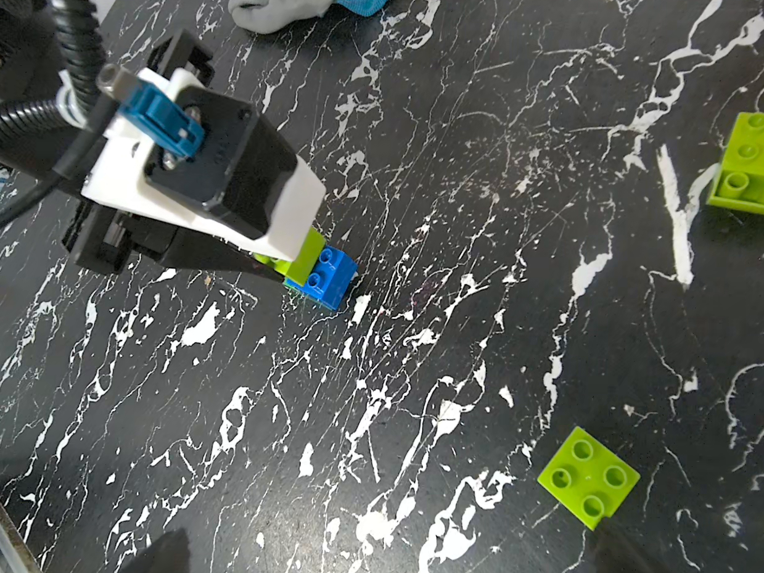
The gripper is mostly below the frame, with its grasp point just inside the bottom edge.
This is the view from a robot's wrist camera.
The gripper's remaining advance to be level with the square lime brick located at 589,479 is seventy-seven millimetres.
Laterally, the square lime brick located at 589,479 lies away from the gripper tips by eighty-nine millimetres to the right.
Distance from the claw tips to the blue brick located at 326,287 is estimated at one hundred eighty-two millimetres.
